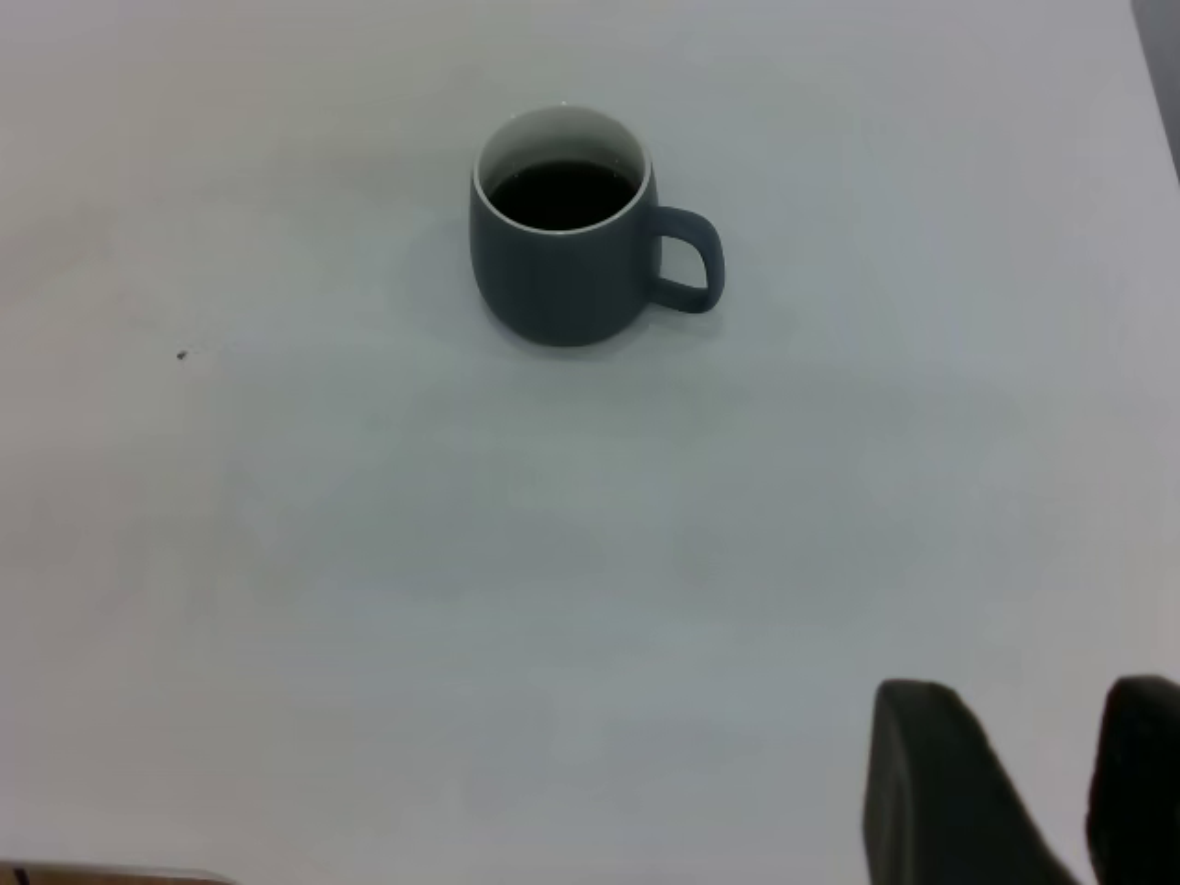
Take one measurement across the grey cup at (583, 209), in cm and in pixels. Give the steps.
Real size ≈ 11.3 cm
Edges: (554, 107), (618, 332)
Size in pixels = √((618 − 554)² + (332 − 107)²) = 234 px
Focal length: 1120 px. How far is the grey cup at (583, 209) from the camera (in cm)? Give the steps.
Distance from the camera = focal length × real size / size in pixels = 1120 × 11.3 / 234 = 54.1 cm
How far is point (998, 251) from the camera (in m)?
0.609
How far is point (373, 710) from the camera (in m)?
0.480
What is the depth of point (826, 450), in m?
0.547
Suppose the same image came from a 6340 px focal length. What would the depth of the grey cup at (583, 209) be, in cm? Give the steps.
Distance from the camera = focal length × real size / size in pixels = 6340 × 11.3 / 234 = 306.2 cm
